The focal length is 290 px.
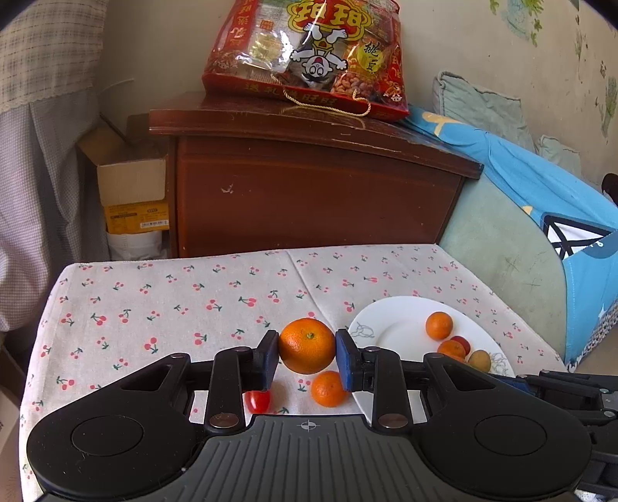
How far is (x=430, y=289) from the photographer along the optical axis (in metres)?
0.37

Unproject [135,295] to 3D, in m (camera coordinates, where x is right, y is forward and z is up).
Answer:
(-0.177, 0.254, -0.029)

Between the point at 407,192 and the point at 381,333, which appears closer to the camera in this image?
the point at 381,333

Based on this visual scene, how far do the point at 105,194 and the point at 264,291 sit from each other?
0.32 metres

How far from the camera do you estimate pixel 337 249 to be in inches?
15.49

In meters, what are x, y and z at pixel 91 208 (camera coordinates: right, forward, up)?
(-0.371, 0.380, 0.100)

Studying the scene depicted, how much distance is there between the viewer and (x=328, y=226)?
399 millimetres

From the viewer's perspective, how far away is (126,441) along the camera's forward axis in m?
0.05

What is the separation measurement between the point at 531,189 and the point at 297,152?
33.7 centimetres

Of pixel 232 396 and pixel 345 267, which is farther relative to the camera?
pixel 345 267

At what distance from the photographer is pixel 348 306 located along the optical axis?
0.997ft

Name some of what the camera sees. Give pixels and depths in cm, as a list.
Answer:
- red snack bag (309, 50): 39.1 cm
- dark wooden cabinet (309, 185): 35.2 cm
- smaller tangerine (328, 388): 20.3 cm
- cherry tomato (257, 400): 18.9 cm
- cardboard box (131, 185): 38.2 cm

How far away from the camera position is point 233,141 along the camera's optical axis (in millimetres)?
291

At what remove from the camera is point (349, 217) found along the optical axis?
0.40 metres

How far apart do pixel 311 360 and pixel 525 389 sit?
0.433 feet

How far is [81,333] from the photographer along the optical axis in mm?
199

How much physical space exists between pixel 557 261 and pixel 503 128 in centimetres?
58.4

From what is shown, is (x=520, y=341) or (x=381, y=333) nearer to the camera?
(x=381, y=333)
